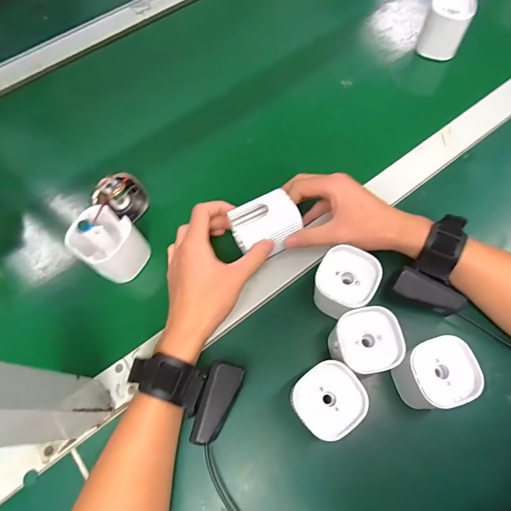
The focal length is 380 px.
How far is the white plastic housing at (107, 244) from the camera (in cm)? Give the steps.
Endpoints: (76, 219), (143, 268)
Physical size ≈ 8.5 cm
Size in the image = √((143 − 76)² + (268 − 219)²) = 83 px
Distance = focal length × physical size / size in the image = 380 × 8.5 / 83 = 38.9 cm
